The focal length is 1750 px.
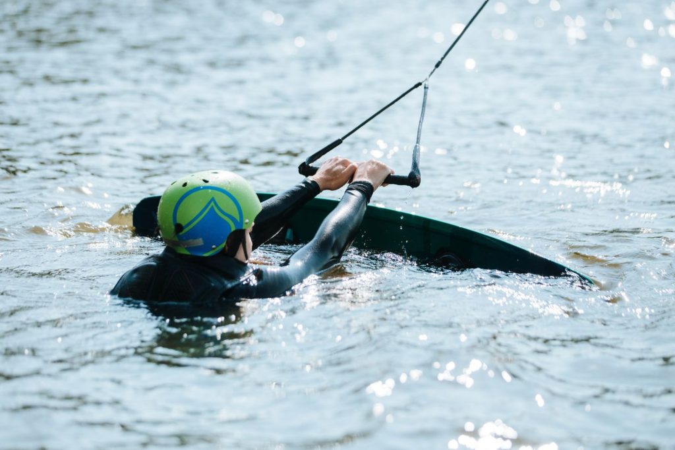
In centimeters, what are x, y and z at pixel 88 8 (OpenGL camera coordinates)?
(-722, 625, -5053)

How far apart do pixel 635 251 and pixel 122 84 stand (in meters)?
18.1

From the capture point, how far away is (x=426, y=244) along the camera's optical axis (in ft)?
48.3

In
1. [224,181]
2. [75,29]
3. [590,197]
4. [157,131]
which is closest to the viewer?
[224,181]

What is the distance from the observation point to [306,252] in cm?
1226

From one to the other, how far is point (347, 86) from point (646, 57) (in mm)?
7851

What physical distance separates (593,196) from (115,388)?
1157cm

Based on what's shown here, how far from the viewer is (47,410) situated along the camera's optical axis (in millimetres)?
8375

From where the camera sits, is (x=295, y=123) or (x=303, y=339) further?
(x=295, y=123)

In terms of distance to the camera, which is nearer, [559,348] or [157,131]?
[559,348]

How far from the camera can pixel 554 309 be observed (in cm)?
1148

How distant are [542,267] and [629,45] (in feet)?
90.3

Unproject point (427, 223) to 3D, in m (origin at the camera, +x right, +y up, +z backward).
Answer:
(0.76, 0.01, -14.77)

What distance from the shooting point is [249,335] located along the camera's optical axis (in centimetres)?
1020

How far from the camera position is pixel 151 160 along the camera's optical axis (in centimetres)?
2280

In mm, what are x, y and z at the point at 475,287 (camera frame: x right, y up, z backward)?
(981, -445, -12414)

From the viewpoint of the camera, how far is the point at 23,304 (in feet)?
37.4

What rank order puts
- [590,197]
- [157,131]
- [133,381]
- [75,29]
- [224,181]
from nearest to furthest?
[133,381]
[224,181]
[590,197]
[157,131]
[75,29]

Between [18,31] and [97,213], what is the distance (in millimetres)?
25184

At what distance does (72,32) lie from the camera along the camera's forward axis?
42.4 metres

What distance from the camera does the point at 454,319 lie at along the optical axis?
1081 centimetres

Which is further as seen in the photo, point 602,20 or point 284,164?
point 602,20

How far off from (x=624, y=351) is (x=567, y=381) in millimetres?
1100
